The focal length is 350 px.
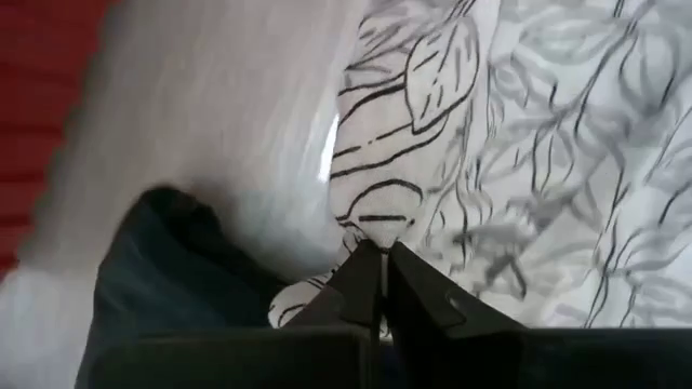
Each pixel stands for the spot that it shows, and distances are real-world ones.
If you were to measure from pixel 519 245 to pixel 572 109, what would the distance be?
0.083 m

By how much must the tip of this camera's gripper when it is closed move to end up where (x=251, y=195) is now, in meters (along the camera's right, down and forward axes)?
(-0.075, -0.021, 0.124)

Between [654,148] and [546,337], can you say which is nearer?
[546,337]

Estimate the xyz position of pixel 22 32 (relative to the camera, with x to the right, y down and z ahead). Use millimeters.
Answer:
(-164, -83, 174)

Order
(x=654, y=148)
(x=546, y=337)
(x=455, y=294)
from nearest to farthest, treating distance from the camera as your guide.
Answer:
(x=546, y=337)
(x=455, y=294)
(x=654, y=148)

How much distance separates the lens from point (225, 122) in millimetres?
231

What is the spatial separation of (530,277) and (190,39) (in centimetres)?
26.2

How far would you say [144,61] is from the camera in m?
0.234

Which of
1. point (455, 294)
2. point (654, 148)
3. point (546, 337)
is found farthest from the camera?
point (654, 148)

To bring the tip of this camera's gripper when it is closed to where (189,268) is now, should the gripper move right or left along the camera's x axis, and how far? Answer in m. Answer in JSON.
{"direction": "left", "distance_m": 0.098}

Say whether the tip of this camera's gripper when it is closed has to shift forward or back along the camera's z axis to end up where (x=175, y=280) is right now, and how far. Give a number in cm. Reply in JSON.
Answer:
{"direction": "forward", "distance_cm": 8.0}

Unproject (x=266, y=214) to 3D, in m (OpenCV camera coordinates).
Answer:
(-0.055, 0.011, 0.233)

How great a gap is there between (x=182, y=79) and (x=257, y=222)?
0.108 m

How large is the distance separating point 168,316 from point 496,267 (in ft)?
0.626

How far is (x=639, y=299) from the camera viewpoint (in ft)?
0.668

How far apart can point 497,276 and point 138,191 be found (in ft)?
0.804

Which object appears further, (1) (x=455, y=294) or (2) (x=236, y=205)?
(2) (x=236, y=205)

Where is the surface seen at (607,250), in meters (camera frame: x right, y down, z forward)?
(0.151, 0.030, 0.203)

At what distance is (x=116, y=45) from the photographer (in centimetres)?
23.6

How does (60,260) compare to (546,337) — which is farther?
(60,260)

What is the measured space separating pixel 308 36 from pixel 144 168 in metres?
0.144

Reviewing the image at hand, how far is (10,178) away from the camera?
20.4cm

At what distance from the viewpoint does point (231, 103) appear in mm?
229

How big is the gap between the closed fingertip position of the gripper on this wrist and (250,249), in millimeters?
150

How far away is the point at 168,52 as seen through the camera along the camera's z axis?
0.760 feet

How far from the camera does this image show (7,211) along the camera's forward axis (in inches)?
8.43

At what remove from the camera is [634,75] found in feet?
0.611
